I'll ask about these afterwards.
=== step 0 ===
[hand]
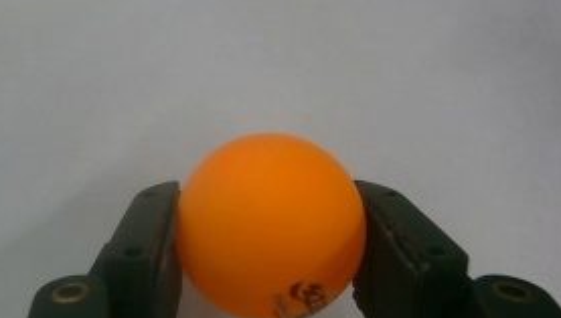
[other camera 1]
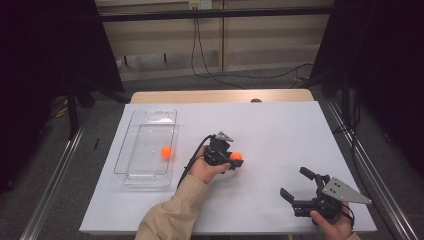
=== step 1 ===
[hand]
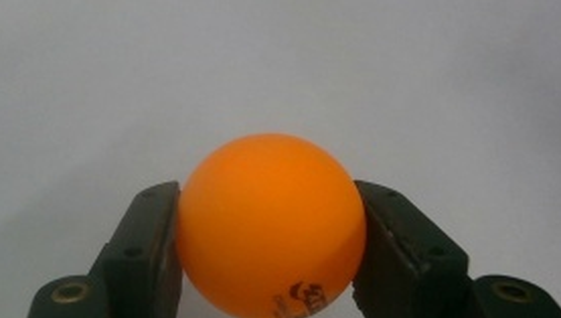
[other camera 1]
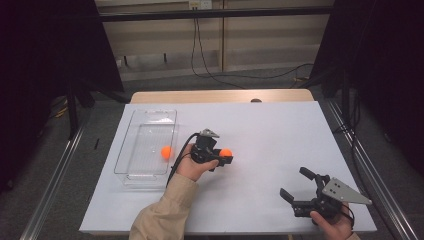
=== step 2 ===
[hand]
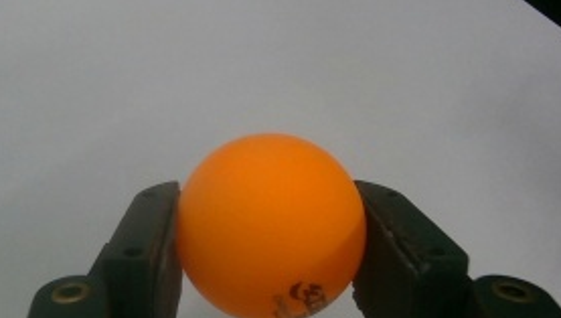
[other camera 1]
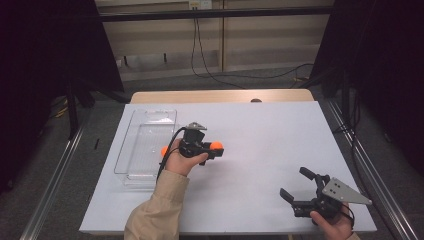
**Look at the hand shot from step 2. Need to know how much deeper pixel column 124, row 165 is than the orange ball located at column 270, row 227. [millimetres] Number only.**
111

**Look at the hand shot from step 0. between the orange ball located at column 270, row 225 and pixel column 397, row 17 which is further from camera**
pixel column 397, row 17

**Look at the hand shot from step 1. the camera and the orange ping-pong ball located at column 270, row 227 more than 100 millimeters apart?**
Nope.

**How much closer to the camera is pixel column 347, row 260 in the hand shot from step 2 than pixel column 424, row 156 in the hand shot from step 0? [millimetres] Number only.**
96

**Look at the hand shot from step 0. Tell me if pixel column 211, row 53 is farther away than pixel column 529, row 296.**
Yep.

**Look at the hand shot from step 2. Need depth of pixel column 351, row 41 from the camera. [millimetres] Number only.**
295

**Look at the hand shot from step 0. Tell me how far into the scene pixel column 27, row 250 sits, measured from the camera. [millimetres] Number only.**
107

